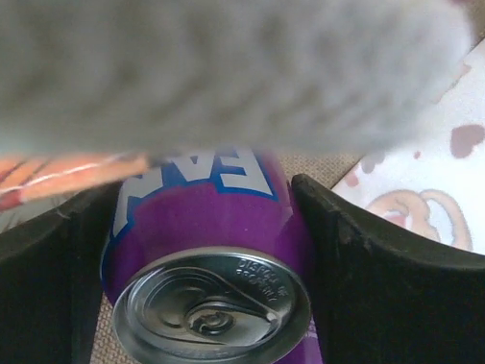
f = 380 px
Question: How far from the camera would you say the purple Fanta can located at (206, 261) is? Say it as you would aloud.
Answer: nine centimetres

